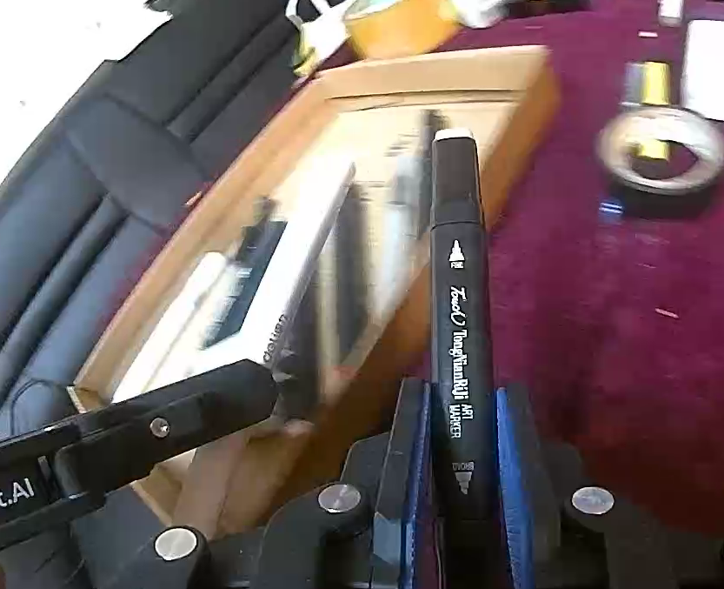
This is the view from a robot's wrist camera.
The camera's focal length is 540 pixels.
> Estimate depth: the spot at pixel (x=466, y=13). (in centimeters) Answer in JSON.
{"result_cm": 40.0}
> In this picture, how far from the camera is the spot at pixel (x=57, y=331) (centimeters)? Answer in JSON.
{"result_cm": 107.8}
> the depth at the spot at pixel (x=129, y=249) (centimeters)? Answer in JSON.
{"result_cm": 114.1}
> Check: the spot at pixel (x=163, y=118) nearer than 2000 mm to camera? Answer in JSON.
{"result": true}
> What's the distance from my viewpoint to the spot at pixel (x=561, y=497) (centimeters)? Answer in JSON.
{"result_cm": 8.1}
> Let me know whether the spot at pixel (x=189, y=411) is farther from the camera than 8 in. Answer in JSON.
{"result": false}
